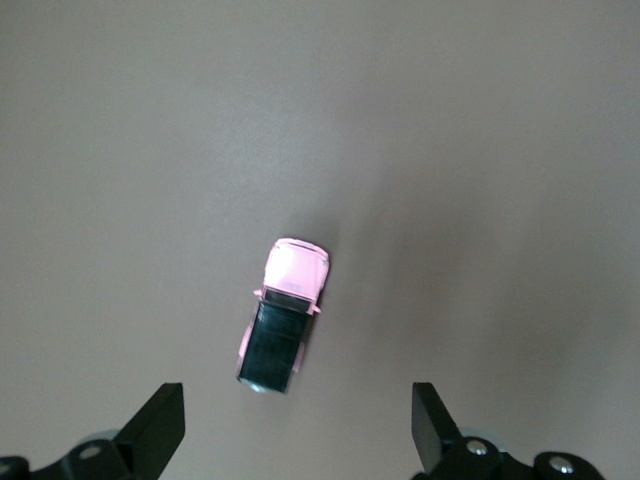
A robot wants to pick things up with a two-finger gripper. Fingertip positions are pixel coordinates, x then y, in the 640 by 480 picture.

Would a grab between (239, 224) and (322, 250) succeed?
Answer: No

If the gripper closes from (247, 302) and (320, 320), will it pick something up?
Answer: Yes

